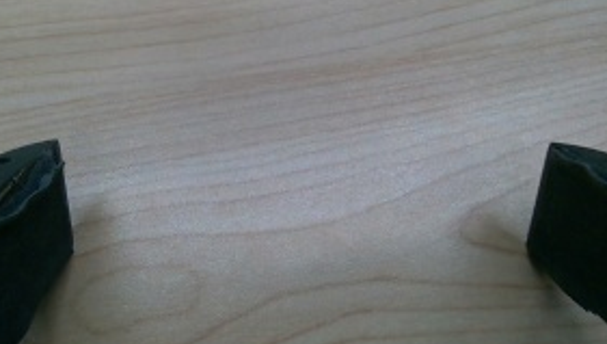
Input: Give me the depth of pixel x=201, y=128. Measure in millimeters. Answer in JSON.
Output: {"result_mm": 106}
Input: closer to camera: pixel x=316, y=245 or pixel x=5, y=312? Answer in JSON.
Output: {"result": "pixel x=5, y=312"}
Input: Find the distance between pixel x=3, y=191 and pixel x=316, y=245. Measure in millimeters. Answer in JSON.
Output: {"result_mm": 59}
Input: In terms of depth, which comes first from the camera: pixel x=385, y=306 or pixel x=523, y=61? Answer in JSON.
Output: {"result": "pixel x=385, y=306"}
Input: Which is the closer of the two, pixel x=3, y=191 or pixel x=372, y=219? Answer in JSON.
Output: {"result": "pixel x=3, y=191"}
Input: Could you tell me how far apart pixel x=201, y=128 and pixel x=523, y=61 really are? Measure in millimeters. Answer in JSON.
Output: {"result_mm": 81}
